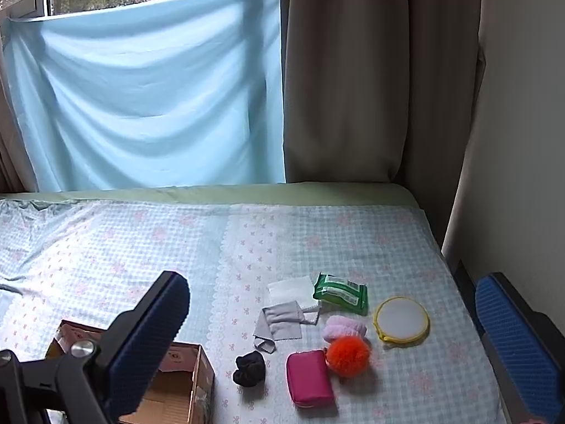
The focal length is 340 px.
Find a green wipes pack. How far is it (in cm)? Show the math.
Position in the image: (340, 291)
Opposite edges: (313, 285), (368, 302)
Apparent span = sqrt((368 - 313)^2 + (302 - 285)^2) = 58 px
Physical span: about 12.0 cm
Distance from the camera = focal length * physical span / apparent span = 340 * 12.0 / 58 = 70.3 cm
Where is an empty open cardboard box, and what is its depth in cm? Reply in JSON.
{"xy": [176, 399], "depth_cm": 46.5}
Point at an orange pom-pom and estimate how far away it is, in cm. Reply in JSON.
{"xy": [348, 356], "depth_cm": 50.6}
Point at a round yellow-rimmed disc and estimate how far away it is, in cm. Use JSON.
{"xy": [401, 319], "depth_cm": 62.1}
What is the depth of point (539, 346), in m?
0.07
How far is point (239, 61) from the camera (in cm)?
107.8
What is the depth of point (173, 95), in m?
1.10
